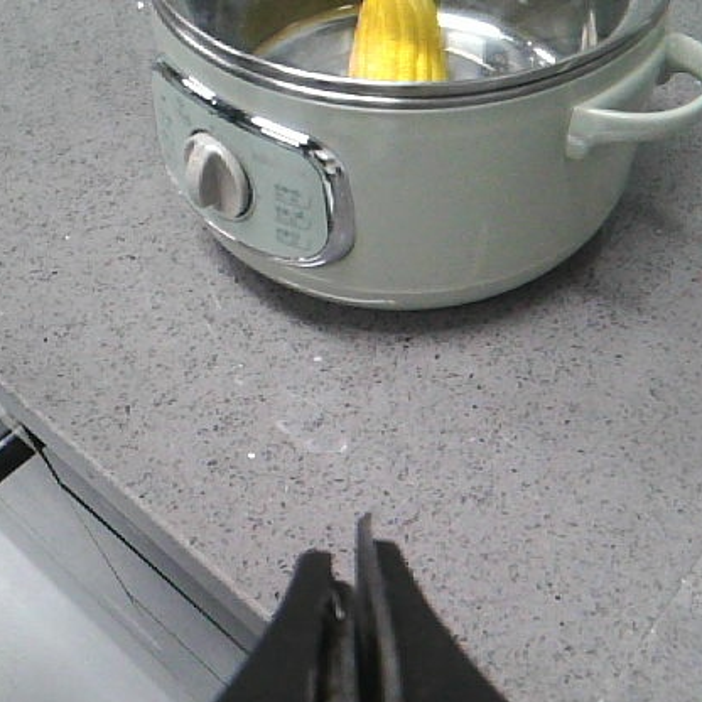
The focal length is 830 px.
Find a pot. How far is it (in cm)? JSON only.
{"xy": [392, 194], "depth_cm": 34.2}
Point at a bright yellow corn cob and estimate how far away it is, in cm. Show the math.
Location: (399, 37)
Edges: (355, 40), (442, 40)
Apparent size = 442 - 355 = 87 px
True size: about 4.4 cm
Depth = focal length * true size / apparent size = 830 * 4.4 / 87 = 42.0 cm
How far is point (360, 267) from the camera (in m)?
0.38
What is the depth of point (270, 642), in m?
0.09
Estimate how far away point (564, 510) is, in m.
0.36
